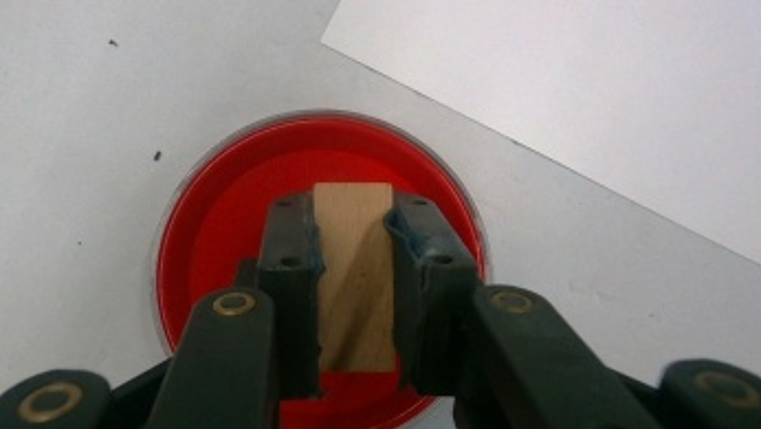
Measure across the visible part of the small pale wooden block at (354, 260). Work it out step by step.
Actual span ≈ 4.1 cm
Edges: (353, 183), (356, 372)
Span in the image = √((356 - 353)² + (372 - 183)²) = 189 px
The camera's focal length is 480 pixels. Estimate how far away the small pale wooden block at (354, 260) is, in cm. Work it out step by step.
Depth = focal length · actual span / span in the image = 480 · 4.1 / 189 = 10.4 cm
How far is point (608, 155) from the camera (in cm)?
12.2
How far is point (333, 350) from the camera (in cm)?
10.1
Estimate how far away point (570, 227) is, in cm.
12.2
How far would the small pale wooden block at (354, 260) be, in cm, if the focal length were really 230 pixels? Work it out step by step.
Depth = focal length · actual span / span in the image = 230 · 4.1 / 189 = 5.0 cm
